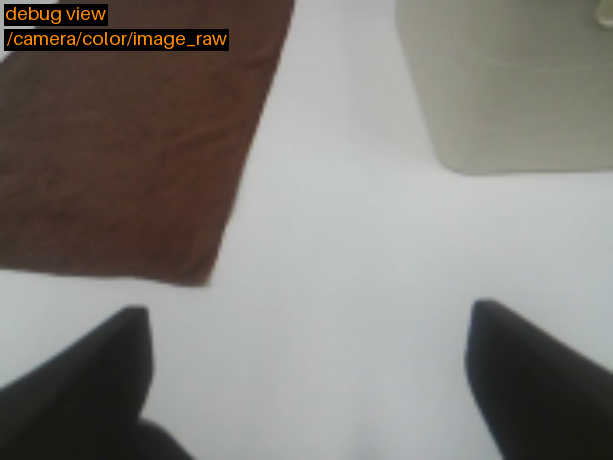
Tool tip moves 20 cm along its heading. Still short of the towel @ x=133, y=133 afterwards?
Yep.

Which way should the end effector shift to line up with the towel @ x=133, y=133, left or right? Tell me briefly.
Easy: left.

